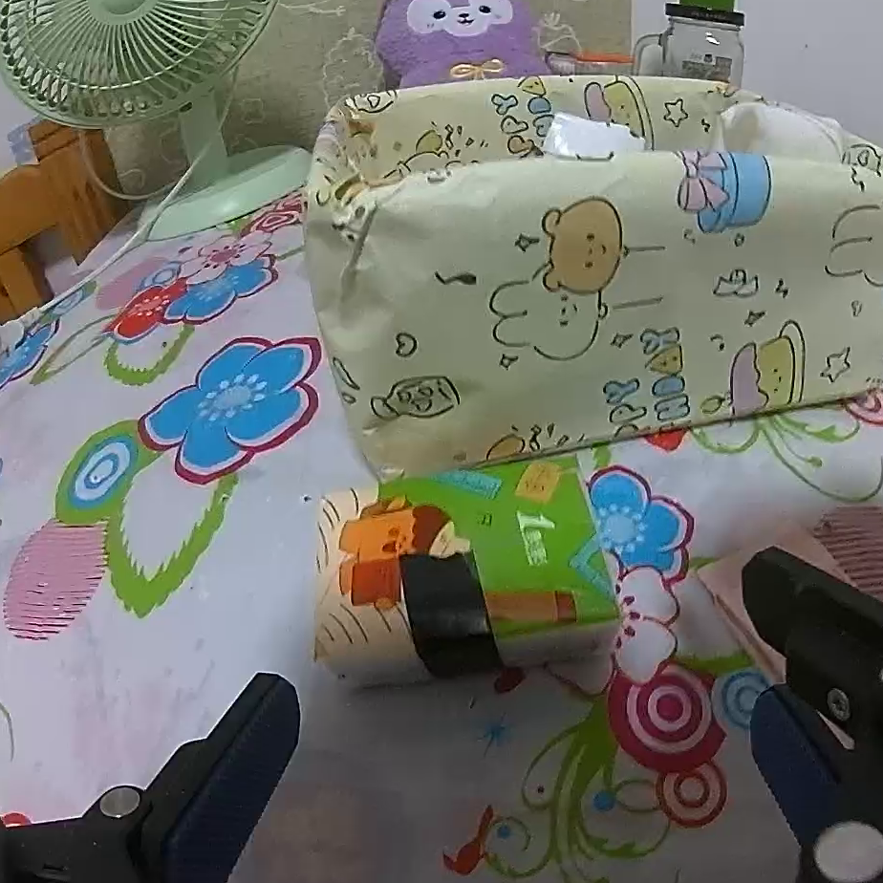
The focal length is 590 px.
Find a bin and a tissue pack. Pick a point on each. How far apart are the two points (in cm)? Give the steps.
Bin: pixel (611, 299), depth ≈ 14.0 cm
Tissue pack: pixel (463, 581), depth ≈ 13.2 cm
Offset across the image ≈ 7.8 cm
Depth offset = 14.0 − 13.2 = 0.8 cm
Distance = √(offset across the image² + depth offset²) = √(7.8² + 0.8²) = 7.8 cm
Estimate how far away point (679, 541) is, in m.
0.170
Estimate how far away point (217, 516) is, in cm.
18.3
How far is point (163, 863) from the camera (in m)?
0.059
